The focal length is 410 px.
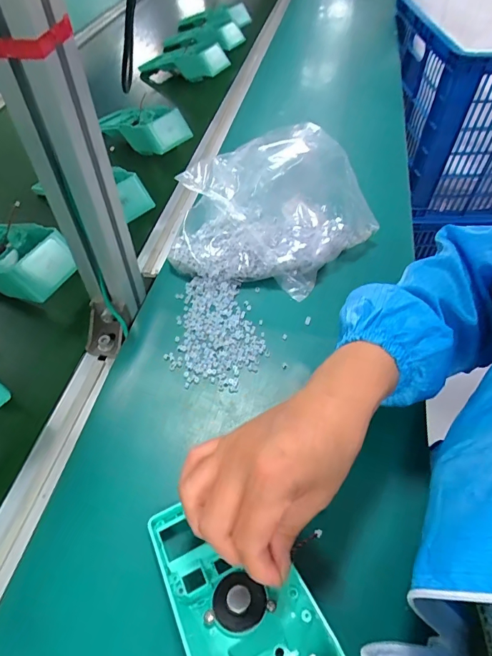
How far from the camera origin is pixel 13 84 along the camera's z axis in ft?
0.843

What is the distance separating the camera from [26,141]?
11.30 inches

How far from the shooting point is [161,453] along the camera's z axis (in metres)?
0.359

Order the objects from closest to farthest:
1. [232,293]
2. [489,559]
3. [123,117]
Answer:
1. [489,559]
2. [232,293]
3. [123,117]

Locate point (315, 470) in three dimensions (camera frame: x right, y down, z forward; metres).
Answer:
(0.040, 0.083, 0.237)

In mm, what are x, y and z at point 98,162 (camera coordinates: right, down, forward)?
(-114, -127, 315)

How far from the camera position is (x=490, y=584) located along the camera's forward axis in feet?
0.630

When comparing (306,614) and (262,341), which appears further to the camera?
(262,341)

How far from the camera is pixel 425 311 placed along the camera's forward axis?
29.5cm

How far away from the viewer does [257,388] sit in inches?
15.42

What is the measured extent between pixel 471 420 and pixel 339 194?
0.315 metres

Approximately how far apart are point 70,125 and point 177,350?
0.713 ft

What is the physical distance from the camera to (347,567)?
29.5 cm

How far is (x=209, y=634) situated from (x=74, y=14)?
1448 mm

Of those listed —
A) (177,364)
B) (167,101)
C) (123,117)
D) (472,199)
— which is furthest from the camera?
(472,199)

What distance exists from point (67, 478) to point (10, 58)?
0.303 m

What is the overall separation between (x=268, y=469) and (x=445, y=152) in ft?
3.362

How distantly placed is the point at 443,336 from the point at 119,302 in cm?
29.0

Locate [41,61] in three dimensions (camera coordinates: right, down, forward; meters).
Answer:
(-0.121, -0.157, 0.241)

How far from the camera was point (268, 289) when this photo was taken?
47.5 cm

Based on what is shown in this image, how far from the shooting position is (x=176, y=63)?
0.818 meters

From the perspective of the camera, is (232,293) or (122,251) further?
(232,293)

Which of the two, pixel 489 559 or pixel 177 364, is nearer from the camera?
pixel 489 559
